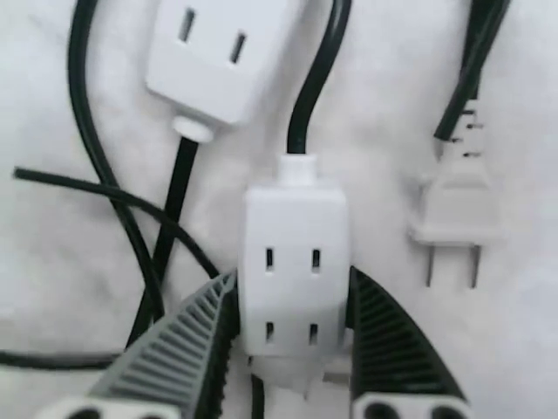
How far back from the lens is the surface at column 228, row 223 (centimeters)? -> 10.9 cm.
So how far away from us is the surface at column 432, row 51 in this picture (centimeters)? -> 9.0 cm.
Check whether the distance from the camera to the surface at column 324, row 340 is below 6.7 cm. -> No.
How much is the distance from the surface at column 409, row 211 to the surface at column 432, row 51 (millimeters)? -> 40 mm.
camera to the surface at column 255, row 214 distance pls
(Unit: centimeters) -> 9.6 cm.
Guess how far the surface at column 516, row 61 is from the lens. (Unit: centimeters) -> 9.0 cm.
